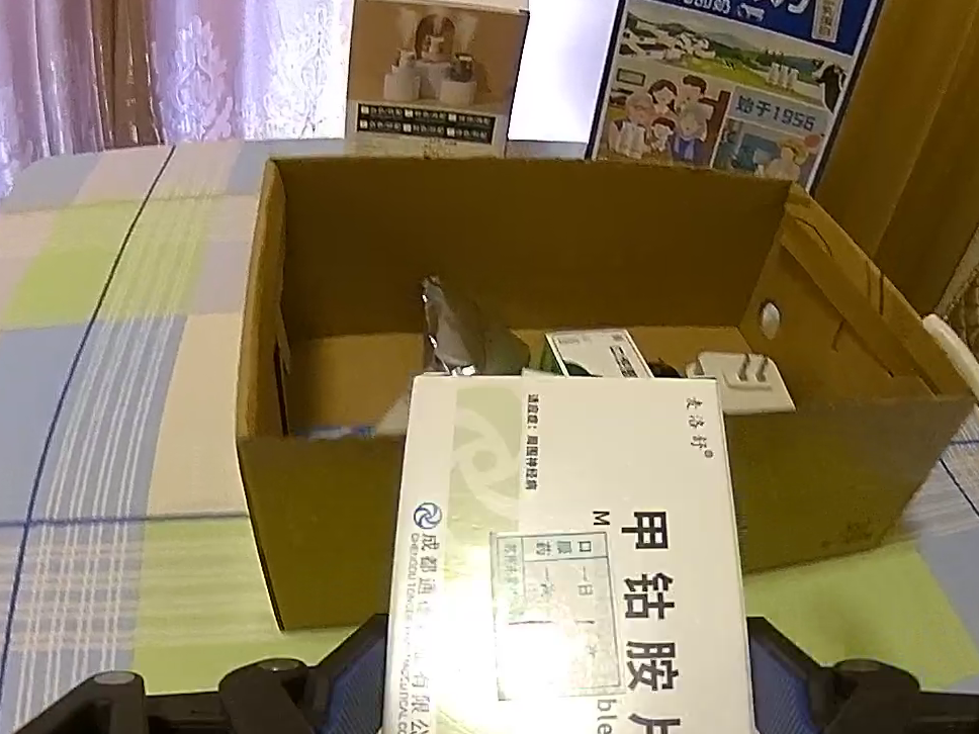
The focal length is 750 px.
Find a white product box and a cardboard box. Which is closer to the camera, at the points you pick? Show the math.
White product box: pixel (565, 609), depth ≈ 13.8 cm
Cardboard box: pixel (678, 258), depth ≈ 49.0 cm
Depths: 13.8 < 49.0
Closer to the camera: white product box
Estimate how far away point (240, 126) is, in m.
1.33
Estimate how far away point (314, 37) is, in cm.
125.0
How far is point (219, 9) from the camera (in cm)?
113.6
